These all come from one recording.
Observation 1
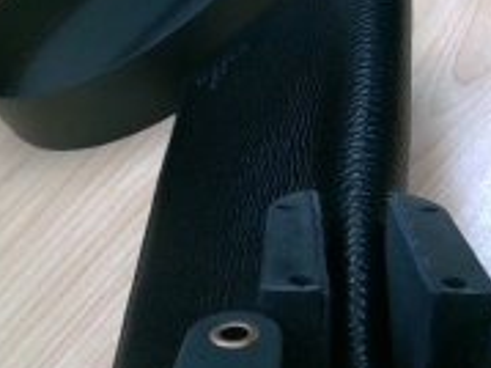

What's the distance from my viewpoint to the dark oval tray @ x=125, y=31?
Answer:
0.311 m
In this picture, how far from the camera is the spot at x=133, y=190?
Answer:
0.226 m
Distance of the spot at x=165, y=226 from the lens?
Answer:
0.180 m
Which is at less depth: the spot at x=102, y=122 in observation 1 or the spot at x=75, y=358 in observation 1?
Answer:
the spot at x=75, y=358 in observation 1
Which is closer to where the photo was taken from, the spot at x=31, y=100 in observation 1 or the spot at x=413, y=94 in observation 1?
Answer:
the spot at x=413, y=94 in observation 1
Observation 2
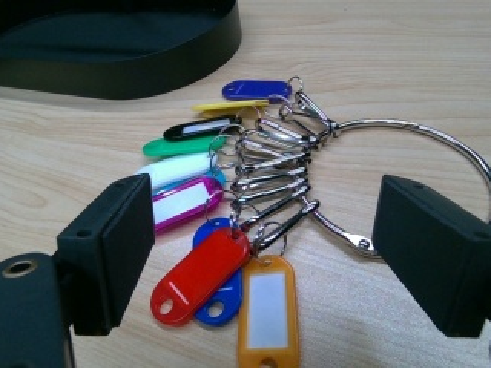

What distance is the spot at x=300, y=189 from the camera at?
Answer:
0.156 m
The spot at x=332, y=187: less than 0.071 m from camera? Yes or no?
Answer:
no
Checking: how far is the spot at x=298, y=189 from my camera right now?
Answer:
0.157 m
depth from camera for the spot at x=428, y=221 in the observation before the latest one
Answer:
0.092 m
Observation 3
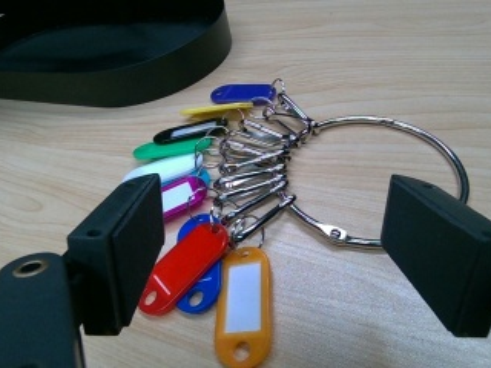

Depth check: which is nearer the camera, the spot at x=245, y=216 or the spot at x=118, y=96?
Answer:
the spot at x=245, y=216
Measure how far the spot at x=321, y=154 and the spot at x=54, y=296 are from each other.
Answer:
0.148 m
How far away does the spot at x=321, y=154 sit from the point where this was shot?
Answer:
0.181 m
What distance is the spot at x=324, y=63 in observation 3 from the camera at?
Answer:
0.242 m
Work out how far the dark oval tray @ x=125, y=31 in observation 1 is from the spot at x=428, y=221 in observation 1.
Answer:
0.251 m
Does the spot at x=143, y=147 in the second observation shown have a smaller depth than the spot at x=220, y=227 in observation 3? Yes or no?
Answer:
no
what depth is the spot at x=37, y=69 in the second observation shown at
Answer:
0.244 m
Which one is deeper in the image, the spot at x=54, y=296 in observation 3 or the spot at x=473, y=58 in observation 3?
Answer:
the spot at x=473, y=58 in observation 3
